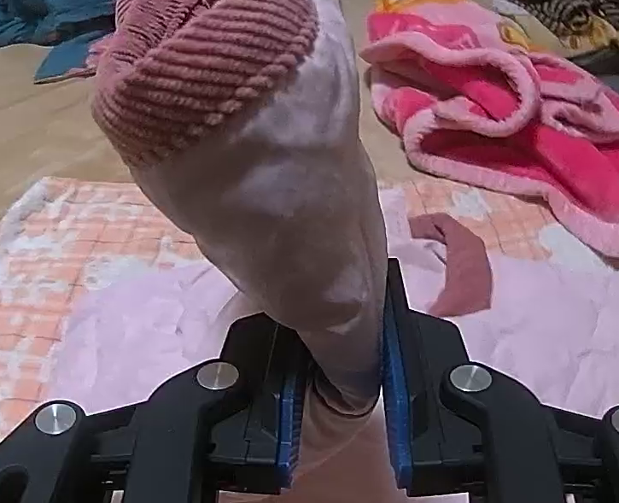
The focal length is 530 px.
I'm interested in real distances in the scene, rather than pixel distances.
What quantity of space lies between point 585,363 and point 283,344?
40.5 cm

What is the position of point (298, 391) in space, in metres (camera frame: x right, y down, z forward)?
(-0.002, 0.023, 0.084)

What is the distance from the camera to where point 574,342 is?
1.382ft

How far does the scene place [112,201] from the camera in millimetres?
645

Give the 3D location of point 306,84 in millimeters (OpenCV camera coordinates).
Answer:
(-1, -20, 61)

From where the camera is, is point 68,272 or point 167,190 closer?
point 167,190

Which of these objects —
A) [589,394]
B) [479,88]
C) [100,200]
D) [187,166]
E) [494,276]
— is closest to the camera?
[187,166]

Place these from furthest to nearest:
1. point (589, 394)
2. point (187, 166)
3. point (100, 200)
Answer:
point (100, 200) → point (589, 394) → point (187, 166)

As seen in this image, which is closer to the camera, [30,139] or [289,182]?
[289,182]

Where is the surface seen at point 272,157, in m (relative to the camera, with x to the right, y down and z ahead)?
(-0.004, -0.011, 0.062)

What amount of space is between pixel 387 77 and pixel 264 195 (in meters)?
0.90

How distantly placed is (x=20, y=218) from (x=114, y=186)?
13.7 cm

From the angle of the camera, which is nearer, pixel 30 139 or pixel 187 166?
pixel 187 166

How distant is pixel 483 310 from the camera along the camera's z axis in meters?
0.46

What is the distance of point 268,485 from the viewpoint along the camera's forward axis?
0.234 ft

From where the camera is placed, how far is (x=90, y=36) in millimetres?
967

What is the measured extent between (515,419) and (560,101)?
0.78m

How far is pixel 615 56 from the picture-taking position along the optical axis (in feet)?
4.67

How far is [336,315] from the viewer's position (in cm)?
8.3

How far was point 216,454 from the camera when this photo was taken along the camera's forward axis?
2.79 inches

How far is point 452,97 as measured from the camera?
77.0 centimetres

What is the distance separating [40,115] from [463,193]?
72.1 centimetres
